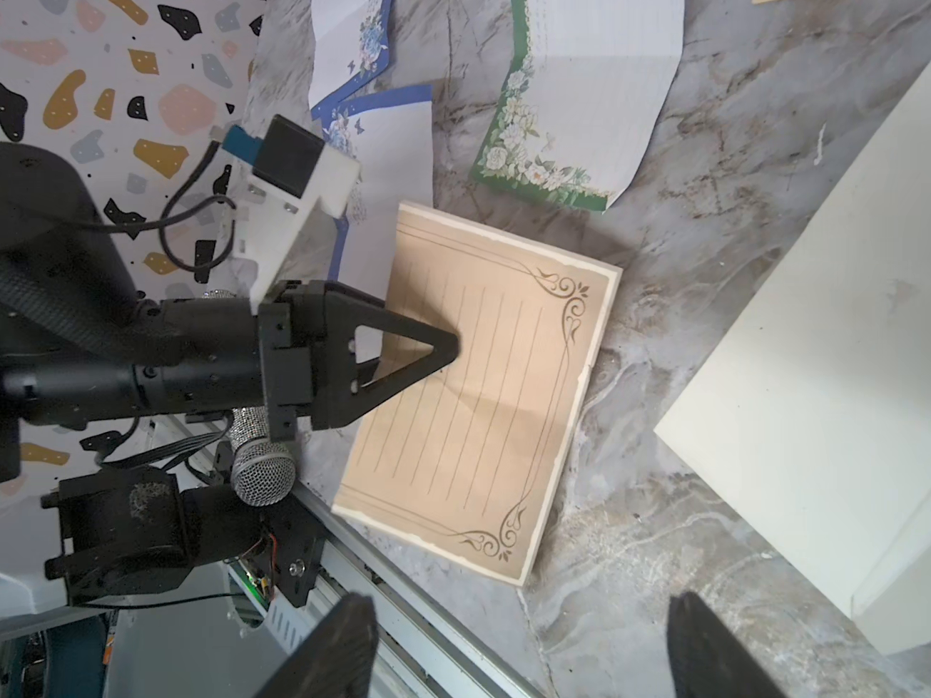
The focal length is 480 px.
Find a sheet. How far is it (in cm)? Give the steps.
Pixel: (459, 455)
Opposite edges: (418, 544), (512, 235)
Apparent size = sqrt((512 - 418)^2 + (544 - 235)^2) = 323 px
True size: about 18.1 cm
Distance = focal length * true size / apparent size = 480 * 18.1 / 323 = 26.9 cm
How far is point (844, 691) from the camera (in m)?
0.201
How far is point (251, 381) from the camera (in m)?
0.244
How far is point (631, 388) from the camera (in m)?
0.267
